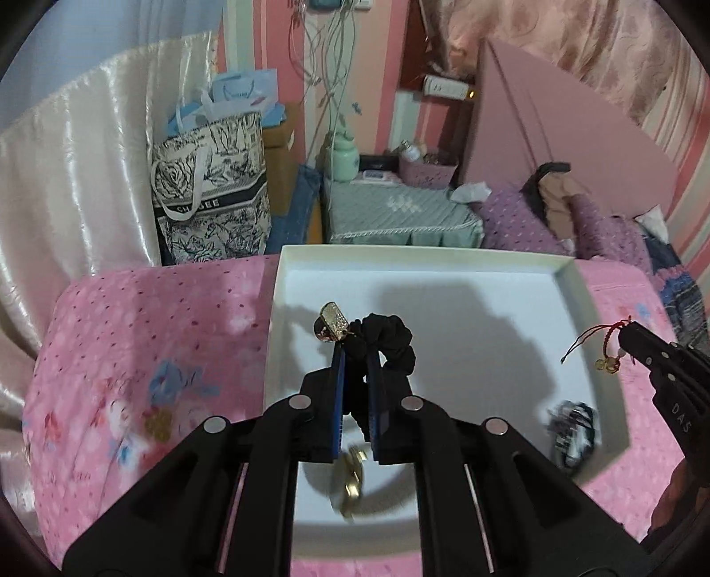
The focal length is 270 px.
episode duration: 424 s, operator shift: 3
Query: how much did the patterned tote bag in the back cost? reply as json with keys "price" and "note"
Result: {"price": null, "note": "can't tell the price from a photo"}
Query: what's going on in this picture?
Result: a black gripper is over a white tray on a pink patterned cloth, with a black scrunchie and a shiny gold piece by its tips and a cluttered bedroom behind.
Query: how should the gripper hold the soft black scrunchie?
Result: pinch it gently by a fold of the fabric and lift slowly so it doesn't slip or snag.
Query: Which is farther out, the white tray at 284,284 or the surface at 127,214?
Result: surface at 127,214
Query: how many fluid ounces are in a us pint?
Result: there are 16 fluid ounces in a us pint.
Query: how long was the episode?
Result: 424 s
